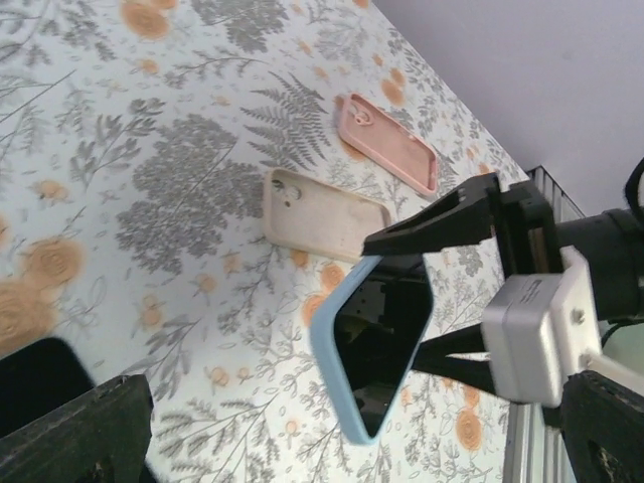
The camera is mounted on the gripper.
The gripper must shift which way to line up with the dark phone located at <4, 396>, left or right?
My answer: left.
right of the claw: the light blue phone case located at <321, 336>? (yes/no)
No.
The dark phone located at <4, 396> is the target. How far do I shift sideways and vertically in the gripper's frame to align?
To line the gripper up with the dark phone located at <4, 396> in its own frame, it should move 181 mm left and 97 mm down.
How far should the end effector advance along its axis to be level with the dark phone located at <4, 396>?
The dark phone located at <4, 396> is 95 mm ahead.
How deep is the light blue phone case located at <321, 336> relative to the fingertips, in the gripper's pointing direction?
Approx. 89 mm.
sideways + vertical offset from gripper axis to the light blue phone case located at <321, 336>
The sideways and vertical offset from the gripper's axis to the light blue phone case located at <321, 336> is 14 mm left and 51 mm down.
